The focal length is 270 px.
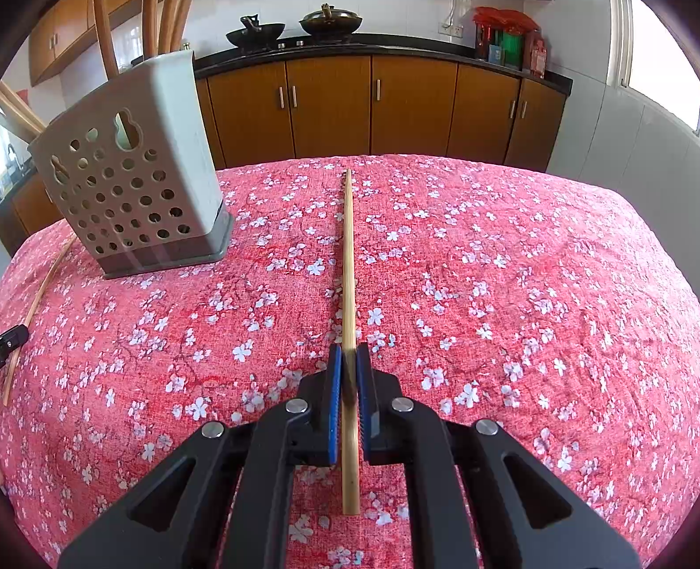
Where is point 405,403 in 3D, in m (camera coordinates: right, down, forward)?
(0.016, 0.035, 0.073)

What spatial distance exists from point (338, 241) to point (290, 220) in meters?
0.045

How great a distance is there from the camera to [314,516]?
0.258ft

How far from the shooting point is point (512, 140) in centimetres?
115.5

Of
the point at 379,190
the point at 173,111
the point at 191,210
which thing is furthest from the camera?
the point at 379,190

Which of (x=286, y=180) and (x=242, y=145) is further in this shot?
(x=242, y=145)

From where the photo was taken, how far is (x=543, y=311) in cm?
14.1

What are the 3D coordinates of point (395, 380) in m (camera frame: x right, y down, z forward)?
(0.016, 0.034, 0.091)

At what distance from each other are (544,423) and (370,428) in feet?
0.327

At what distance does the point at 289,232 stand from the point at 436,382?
13.7cm

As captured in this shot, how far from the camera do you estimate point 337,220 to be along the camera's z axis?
0.197 meters

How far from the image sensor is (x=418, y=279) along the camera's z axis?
16.0cm

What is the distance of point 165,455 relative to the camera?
0.287 ft

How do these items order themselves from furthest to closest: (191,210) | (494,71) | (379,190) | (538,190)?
1. (494,71)
2. (538,190)
3. (379,190)
4. (191,210)

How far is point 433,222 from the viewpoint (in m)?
0.197

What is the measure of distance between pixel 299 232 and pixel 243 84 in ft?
3.902

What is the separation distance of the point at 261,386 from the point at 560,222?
11.62 inches

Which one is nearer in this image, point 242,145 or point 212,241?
point 212,241

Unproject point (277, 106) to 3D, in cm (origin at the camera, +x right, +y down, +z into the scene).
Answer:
(-32.5, -80.4, 101.2)

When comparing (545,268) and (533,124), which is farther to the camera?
(533,124)

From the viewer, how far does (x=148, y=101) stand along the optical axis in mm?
82

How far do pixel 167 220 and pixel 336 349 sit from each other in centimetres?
13.3

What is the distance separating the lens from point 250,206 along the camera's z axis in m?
0.214
